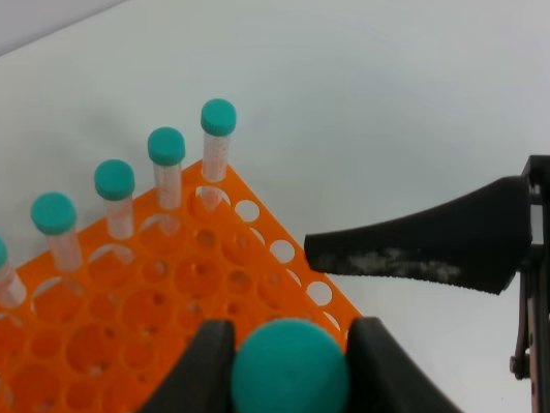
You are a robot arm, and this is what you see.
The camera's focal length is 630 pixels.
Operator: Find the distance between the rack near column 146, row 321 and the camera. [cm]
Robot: 38.6cm from the camera.
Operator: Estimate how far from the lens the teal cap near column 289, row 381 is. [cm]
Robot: 10.9cm or so.
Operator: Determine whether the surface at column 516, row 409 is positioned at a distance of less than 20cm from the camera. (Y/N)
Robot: N
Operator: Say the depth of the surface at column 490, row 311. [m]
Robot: That's 0.448m.
